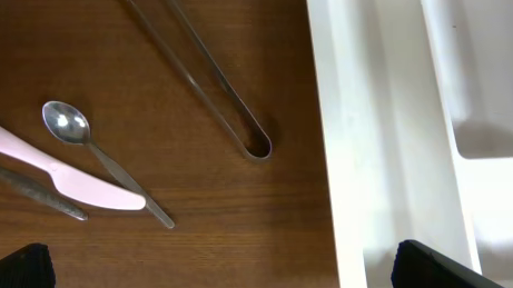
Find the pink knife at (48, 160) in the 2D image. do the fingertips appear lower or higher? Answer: The fingertips are lower in the 2D image.
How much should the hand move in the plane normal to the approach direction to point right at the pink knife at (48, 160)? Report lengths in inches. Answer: It's 5.6 in left and 2.9 in down in the gripper's frame.
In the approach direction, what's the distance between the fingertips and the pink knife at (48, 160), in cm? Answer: Estimated 18.0 cm.
